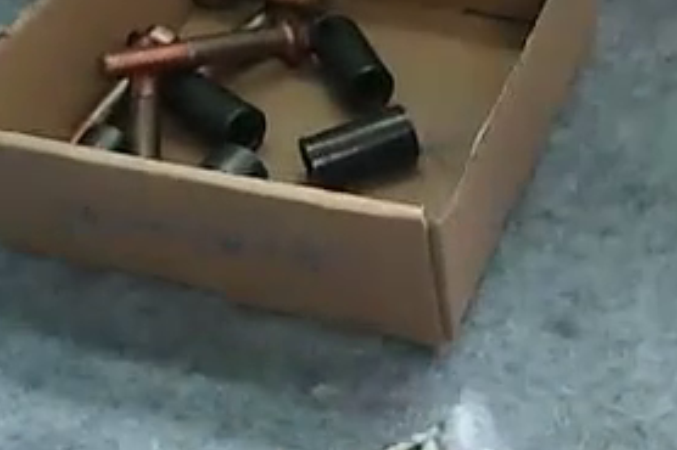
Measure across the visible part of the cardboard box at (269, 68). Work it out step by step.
Real span ≈ 16.0 cm
Endpoints: (24, 15), (547, 129)
Span in the image = √((547 - 24)² + (129 - 15)²) = 535 px
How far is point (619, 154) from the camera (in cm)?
34.6
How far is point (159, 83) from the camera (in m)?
0.355
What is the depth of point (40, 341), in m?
0.312
